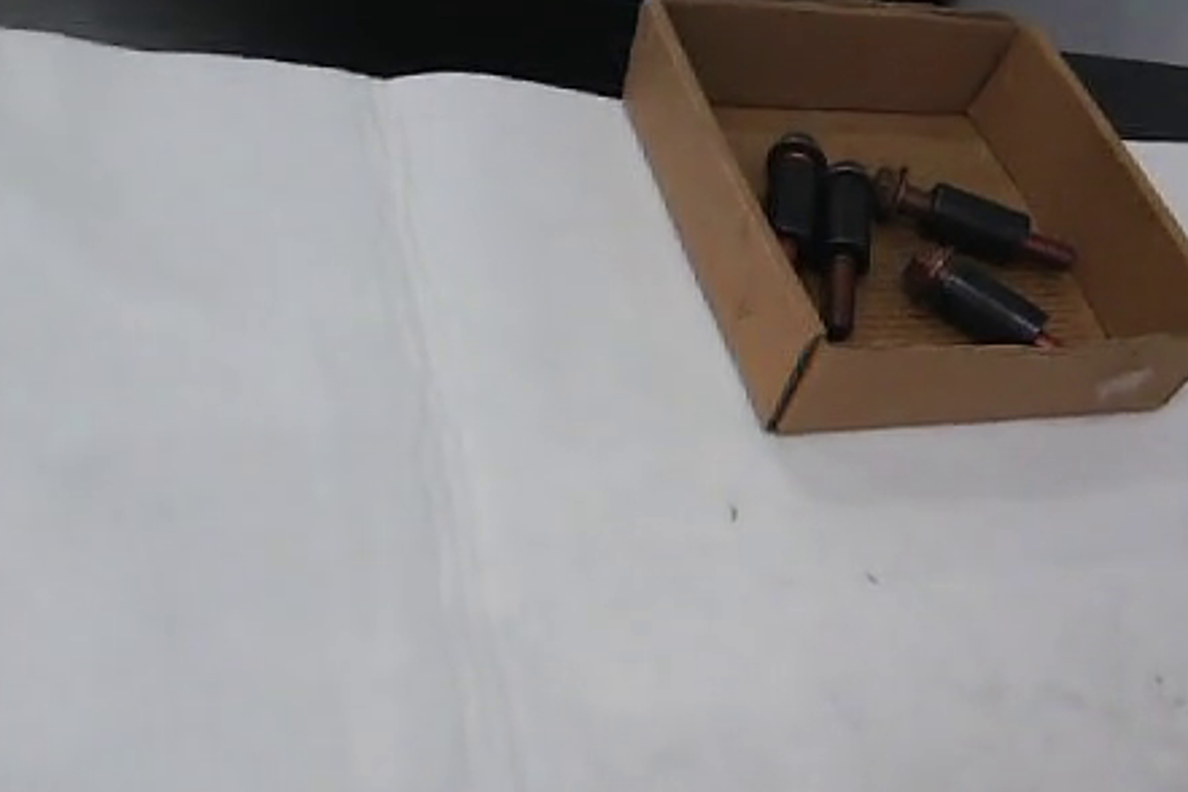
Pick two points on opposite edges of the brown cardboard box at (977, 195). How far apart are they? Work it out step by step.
Actual span: about 16.2 cm
Endpoints: (671, 215), (1149, 185)
Apparent span = sqrt((1149 - 671)^2 + (215 - 185)^2) = 479 px
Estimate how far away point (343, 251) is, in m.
0.381
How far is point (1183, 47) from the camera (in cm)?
116.7
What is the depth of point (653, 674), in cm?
32.6
